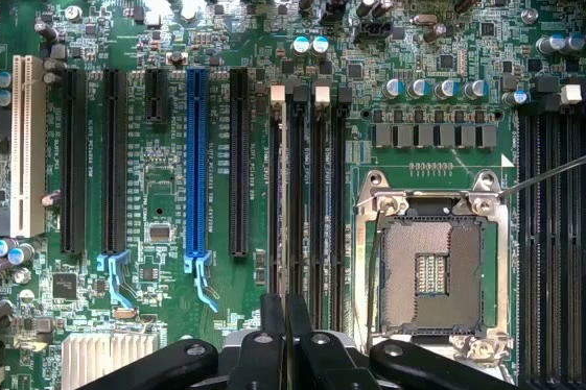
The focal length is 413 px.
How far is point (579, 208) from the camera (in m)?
0.201
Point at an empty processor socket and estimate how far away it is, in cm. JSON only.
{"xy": [431, 269], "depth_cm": 20.3}
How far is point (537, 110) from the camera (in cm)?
19.2
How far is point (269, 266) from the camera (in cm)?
20.4
